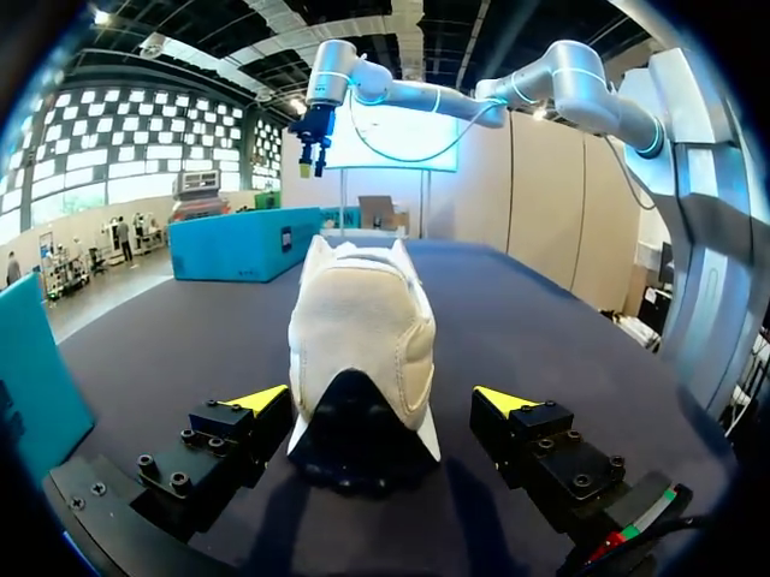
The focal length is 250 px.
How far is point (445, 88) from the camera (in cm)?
54.5
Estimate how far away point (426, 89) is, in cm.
53.9
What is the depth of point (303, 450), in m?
0.110
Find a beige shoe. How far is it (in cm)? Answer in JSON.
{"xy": [362, 326], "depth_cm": 9.8}
